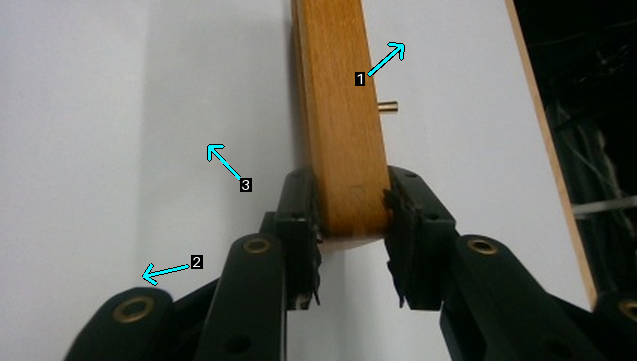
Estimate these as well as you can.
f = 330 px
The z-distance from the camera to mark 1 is 29.1 centimeters.
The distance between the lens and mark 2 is 16.0 centimeters.
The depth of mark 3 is 19.1 centimeters.
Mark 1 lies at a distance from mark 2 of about 26.6 centimeters.
